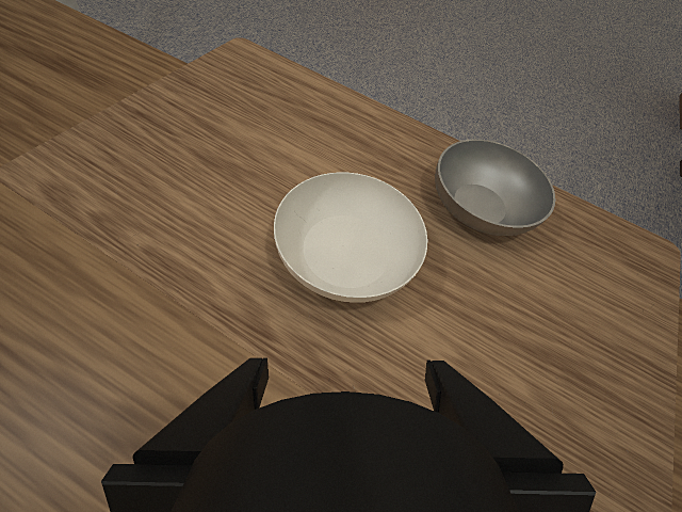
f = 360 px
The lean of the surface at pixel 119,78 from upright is 90°.
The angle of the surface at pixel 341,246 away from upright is 90°.
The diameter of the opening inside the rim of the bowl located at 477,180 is 12.7 cm.
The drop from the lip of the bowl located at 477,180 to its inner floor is 4.0 cm.
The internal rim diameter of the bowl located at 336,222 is 14.0 cm.
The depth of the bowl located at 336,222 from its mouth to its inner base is 3.6 cm.
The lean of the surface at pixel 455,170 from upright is 53°.
